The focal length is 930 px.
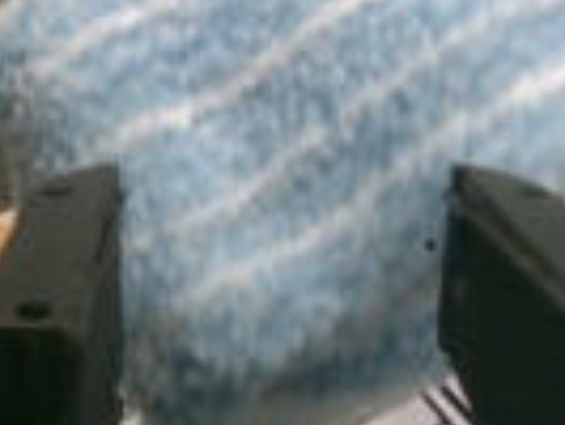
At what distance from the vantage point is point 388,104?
0.451ft

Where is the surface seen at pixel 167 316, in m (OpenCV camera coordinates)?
(-0.017, 0.015, 0.132)

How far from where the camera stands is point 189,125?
5.52 inches

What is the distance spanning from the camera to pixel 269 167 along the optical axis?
138 millimetres

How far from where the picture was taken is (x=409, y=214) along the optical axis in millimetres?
135

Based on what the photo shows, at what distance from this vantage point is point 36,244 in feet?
0.281

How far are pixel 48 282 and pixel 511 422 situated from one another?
45mm

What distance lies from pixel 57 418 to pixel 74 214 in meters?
0.025

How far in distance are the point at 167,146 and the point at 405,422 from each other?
1.016ft

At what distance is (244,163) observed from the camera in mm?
139

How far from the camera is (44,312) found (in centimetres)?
7.5

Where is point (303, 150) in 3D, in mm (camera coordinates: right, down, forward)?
(3, -9, 138)

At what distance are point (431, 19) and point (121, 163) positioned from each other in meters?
0.052

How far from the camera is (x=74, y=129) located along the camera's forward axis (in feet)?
0.419

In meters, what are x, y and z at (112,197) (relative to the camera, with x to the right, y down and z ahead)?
(-0.019, -0.002, 0.100)

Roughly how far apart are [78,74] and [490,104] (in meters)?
0.060

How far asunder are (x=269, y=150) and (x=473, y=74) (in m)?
0.032

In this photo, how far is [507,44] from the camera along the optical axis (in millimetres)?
141

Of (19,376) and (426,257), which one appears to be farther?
(426,257)

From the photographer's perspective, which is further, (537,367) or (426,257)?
(426,257)
